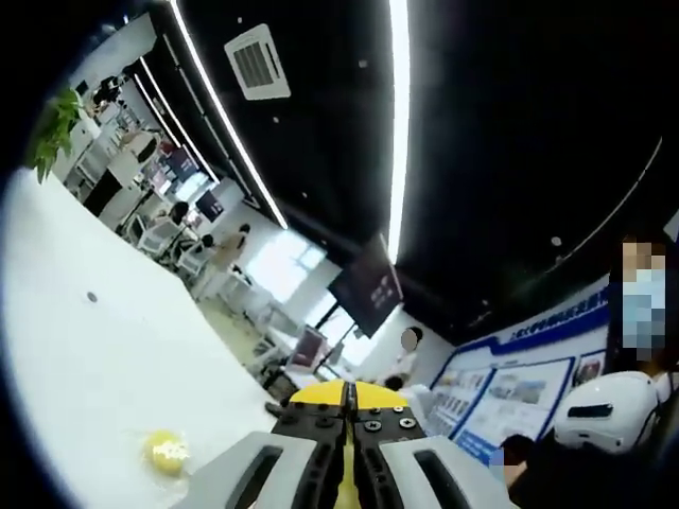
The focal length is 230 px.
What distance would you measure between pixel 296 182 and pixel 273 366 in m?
3.11

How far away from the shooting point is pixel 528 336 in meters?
1.78

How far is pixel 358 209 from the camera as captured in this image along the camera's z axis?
134.33 inches

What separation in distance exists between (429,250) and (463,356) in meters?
1.98

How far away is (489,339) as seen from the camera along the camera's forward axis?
9.248ft

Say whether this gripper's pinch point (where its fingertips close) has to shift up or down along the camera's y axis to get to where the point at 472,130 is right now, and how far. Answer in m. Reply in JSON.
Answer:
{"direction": "up", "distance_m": 1.265}

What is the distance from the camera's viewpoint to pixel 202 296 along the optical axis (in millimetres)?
3221

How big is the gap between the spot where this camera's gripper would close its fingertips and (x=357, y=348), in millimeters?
4530

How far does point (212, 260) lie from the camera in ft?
10.29

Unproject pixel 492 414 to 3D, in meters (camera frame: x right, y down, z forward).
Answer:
(1.309, 1.252, 1.479)

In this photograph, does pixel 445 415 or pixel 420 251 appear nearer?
pixel 445 415

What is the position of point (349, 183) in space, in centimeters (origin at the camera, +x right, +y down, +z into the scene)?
(-1.8, -134.1, 299.4)

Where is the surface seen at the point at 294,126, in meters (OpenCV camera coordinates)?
(-0.779, -2.093, 2.509)

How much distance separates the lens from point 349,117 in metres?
1.98

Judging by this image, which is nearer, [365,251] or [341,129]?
[365,251]

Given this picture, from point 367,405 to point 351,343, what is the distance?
15.017 feet

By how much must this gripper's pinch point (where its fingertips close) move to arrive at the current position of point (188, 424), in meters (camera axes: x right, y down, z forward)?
(-0.349, 0.266, 0.185)

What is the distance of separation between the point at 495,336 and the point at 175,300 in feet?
11.57

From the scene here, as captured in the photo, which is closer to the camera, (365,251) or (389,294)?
(365,251)

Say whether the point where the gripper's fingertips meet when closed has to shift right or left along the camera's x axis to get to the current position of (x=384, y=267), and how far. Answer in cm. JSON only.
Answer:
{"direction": "right", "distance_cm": 16.8}

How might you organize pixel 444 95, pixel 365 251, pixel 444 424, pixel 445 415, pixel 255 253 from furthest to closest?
pixel 255 253 > pixel 445 415 > pixel 444 424 > pixel 444 95 > pixel 365 251

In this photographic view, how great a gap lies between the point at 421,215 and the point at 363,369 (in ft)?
10.28

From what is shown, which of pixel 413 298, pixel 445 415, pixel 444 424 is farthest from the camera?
pixel 413 298

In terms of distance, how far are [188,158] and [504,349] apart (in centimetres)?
487.7

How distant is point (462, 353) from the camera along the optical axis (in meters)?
3.56

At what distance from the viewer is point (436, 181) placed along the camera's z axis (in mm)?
2073

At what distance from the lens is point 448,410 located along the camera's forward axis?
7.844 ft
